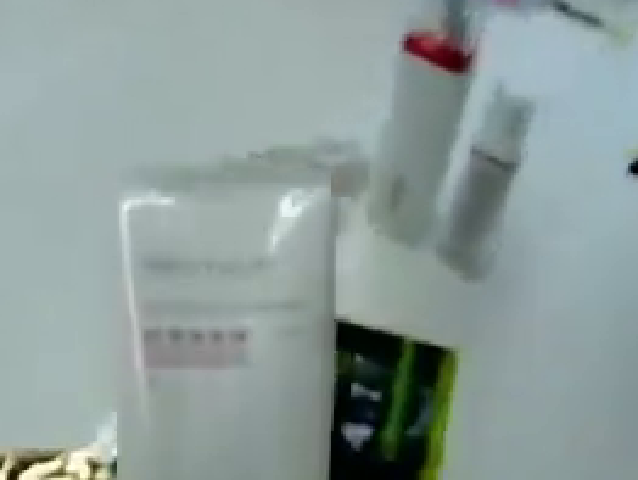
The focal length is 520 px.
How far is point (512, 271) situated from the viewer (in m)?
0.33

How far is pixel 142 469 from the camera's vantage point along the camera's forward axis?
0.10 meters

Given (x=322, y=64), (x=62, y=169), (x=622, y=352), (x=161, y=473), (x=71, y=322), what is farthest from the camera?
(x=322, y=64)

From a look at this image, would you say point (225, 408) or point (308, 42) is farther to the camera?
point (308, 42)

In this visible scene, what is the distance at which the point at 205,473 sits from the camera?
9.7 cm

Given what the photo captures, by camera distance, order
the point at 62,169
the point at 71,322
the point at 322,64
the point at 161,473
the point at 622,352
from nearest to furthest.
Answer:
the point at 161,473 < the point at 71,322 < the point at 622,352 < the point at 62,169 < the point at 322,64

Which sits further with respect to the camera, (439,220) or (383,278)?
(439,220)

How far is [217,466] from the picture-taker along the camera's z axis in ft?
0.32

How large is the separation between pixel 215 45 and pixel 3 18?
0.35 metres

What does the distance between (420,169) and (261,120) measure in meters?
0.17

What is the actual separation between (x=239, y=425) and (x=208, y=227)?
46 mm

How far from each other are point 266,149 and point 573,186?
0.27 m

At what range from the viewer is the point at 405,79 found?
0.27m

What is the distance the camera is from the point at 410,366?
0.27 meters

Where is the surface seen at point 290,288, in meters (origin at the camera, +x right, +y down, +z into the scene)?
(-0.006, 0.011, 0.115)

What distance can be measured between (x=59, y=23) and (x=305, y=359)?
0.64m

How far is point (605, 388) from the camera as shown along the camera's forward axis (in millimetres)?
275

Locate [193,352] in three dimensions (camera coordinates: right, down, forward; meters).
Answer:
(-0.026, 0.024, 0.105)

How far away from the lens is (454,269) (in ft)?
1.07

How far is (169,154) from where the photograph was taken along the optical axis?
37.4 cm

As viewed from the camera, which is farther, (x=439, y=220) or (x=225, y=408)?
(x=439, y=220)

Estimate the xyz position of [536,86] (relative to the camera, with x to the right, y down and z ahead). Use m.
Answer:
(0.262, -0.180, 0.554)

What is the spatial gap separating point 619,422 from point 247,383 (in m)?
0.26
